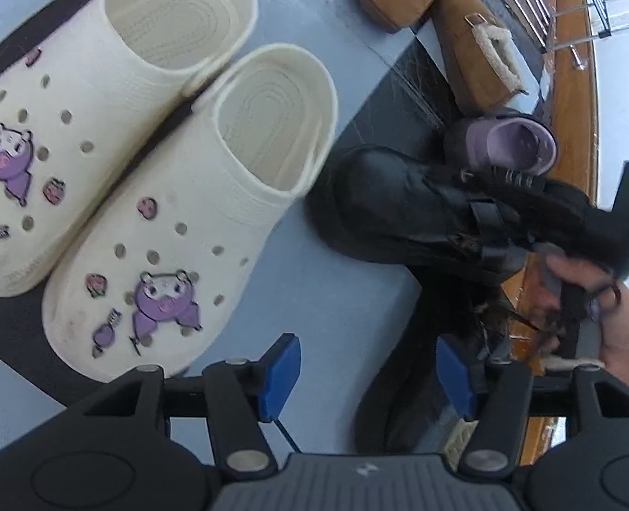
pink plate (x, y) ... Pink plate not visible
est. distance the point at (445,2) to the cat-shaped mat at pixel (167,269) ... No cat-shaped mat in view
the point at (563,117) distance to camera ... 73.1 cm
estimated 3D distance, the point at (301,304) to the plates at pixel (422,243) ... Plates not found
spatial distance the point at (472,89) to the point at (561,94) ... 49.6 cm
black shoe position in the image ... (416,218)
